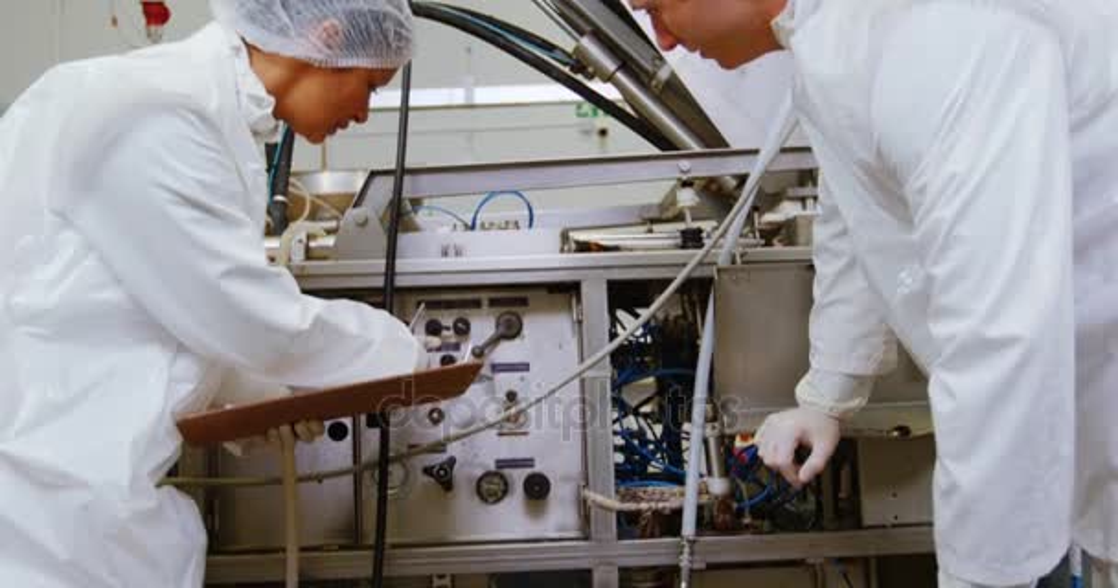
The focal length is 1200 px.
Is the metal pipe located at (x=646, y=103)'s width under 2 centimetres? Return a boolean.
false
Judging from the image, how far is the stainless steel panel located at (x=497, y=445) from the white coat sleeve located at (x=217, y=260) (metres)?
~0.686 metres
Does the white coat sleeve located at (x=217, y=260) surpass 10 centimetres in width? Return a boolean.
true
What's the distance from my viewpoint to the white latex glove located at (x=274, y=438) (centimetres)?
~183.5 centimetres
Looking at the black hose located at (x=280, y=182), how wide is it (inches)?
~1.4 inches
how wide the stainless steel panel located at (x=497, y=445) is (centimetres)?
~33.4 centimetres
